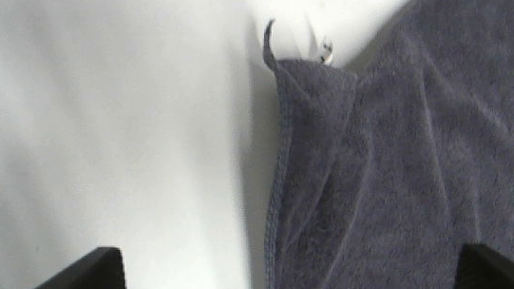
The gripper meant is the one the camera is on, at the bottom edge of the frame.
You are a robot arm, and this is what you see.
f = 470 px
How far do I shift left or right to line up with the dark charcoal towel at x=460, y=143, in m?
Maybe 0.108 m right.
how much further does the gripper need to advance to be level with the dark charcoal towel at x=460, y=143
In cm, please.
About 17.3 cm along the axis.
